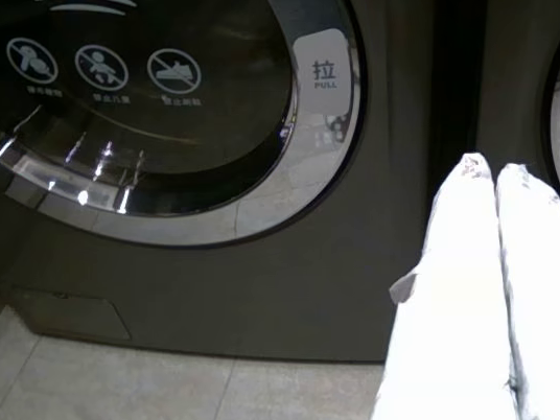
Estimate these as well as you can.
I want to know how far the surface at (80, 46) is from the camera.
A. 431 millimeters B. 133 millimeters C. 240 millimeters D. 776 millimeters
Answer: D.
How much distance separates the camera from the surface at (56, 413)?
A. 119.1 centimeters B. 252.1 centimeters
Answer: A.
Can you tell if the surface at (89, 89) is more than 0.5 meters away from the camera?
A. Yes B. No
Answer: A.
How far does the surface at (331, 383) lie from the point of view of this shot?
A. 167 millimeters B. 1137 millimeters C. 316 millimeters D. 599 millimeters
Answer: B.
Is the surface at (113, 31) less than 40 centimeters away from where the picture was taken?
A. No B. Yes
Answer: A.
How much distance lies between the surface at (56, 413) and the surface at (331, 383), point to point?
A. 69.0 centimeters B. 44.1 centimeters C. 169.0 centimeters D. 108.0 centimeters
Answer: B.
